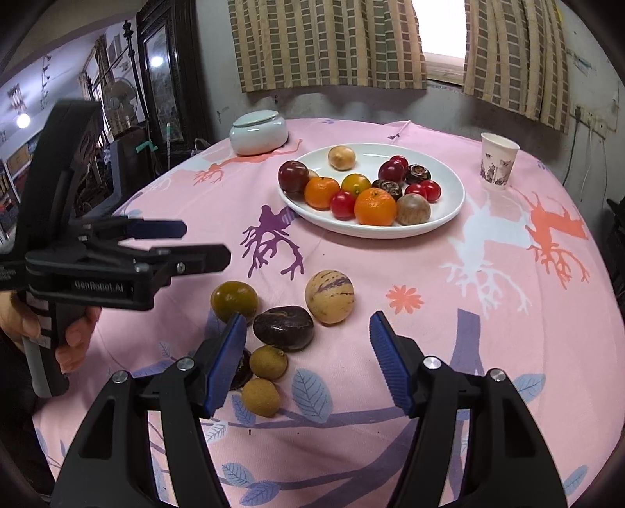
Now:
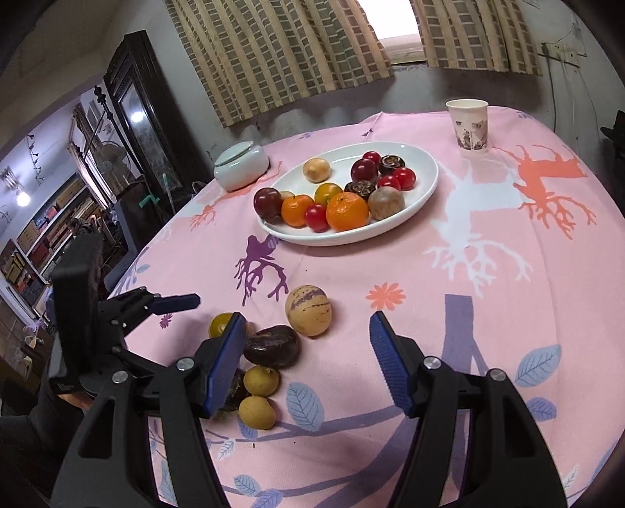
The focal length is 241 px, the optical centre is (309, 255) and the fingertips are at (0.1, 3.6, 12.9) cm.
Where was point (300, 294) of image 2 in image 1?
[330, 278]
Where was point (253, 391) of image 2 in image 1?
[260, 373]
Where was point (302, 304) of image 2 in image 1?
[331, 290]
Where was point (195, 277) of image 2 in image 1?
[195, 235]
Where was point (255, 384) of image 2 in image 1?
[266, 365]
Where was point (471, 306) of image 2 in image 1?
[478, 324]
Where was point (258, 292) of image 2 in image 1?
[270, 266]
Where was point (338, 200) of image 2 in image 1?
[371, 194]
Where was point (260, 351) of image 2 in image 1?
[279, 331]
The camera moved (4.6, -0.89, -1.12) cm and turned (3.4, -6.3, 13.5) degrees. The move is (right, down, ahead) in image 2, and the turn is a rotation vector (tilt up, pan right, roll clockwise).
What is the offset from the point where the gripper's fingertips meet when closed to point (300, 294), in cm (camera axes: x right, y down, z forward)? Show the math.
Match in image 1: (330, 278)
Lens distortion: small
Corrected for the turn = (330, 278) rotated by (-3.4, 6.3, -13.5) degrees = (364, 284)
Disparity in x = 364 - 300 = 64 px
Pixels from centre = 364 - 309 = 55 px
Depth = (focal length * move right - pixels from centre * move ahead) / disparity = (241 * 4.6 - 55 * (-1.12)) / 64 = (1108.6 - (-61.6)) / 64 = 1170.2 / 64 = 18.3 cm
Right of the camera = (x - centre x) * depth / focal length = (300 - 309) * 18.3 / 241 = -0.7 cm
Down from the camera = (y - centre y) * depth / focal length = (294 - 255) * 18.3 / 241 = 3.0 cm
From the fingertips = (right, down, depth) - fingertips = (-0.7, 3.0, 18.3) - (0.1, 3.6, 12.9) = (-0.8, -0.6, 5.4) cm
Would the fingertips close on that exact spot? no
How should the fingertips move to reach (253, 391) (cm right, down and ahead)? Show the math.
Match in image 1: (260, 373)
Lens distortion: too large to triangulate
Estimated depth ≈ 15.7 cm
Right of the camera ≈ -4.2 cm
Down from the camera ≈ 10.3 cm
From the fingertips = (right, down, depth) - fingertips = (-4.2, 10.3, 15.7) - (0.1, 3.6, 12.9) = (-4.3, 6.7, 2.8) cm
Would the fingertips close on that exact spot? no
